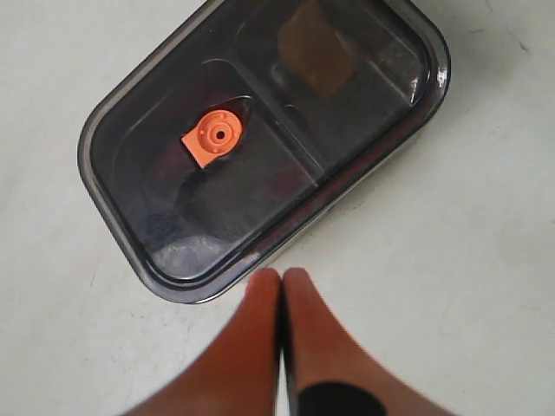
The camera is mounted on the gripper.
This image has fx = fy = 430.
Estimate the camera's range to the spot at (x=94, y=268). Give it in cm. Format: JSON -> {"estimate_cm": 36.0}
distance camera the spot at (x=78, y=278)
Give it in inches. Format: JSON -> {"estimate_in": 14.3}
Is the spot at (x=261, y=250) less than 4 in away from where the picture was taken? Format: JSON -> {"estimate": false}
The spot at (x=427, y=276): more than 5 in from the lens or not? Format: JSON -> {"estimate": true}
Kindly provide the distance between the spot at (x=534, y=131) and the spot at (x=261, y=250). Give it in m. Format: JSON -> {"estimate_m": 0.188}
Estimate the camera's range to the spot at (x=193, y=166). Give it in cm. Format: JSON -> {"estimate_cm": 27.6}
